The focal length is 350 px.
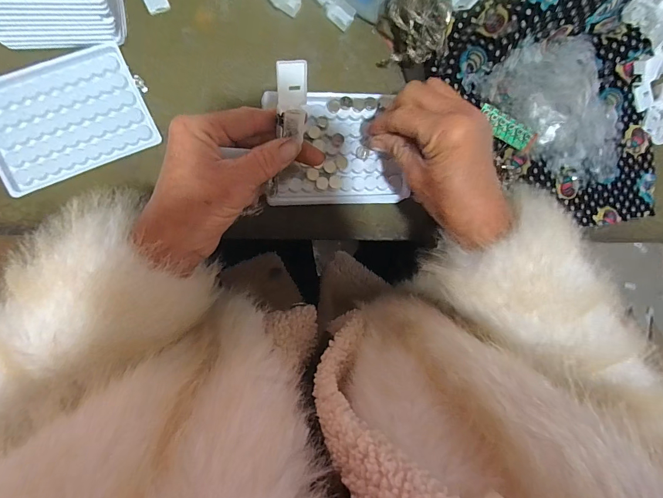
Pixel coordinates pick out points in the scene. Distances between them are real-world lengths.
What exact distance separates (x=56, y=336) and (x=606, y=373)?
1.187 feet

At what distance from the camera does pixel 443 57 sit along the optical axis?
0.347 metres

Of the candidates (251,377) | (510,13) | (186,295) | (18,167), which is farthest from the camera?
(510,13)

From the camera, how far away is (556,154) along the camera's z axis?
1.232 ft

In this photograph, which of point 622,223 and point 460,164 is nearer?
point 460,164

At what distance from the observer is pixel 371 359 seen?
0.242 m

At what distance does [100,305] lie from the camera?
0.194 metres

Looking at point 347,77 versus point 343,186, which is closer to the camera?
point 343,186

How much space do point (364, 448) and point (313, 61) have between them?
335mm

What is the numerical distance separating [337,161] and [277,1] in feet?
0.525

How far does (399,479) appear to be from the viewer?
0.143 metres

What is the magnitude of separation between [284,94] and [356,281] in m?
0.307

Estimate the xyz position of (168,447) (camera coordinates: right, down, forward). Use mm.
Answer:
(-74, 90, 157)

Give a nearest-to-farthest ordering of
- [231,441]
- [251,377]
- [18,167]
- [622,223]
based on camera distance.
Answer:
1. [231,441]
2. [251,377]
3. [18,167]
4. [622,223]

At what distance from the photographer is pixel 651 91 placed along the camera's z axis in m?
0.389

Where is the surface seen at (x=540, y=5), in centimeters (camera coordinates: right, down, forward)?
(19.5, -22.7, 32.4)

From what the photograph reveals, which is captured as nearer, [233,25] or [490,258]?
[490,258]

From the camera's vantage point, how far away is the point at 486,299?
0.842 ft

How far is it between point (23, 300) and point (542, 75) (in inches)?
19.01

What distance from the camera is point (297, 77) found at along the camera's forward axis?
0.744 ft

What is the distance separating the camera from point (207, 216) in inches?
8.50

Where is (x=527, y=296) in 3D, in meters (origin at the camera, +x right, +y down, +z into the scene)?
(0.138, 0.034, 0.244)
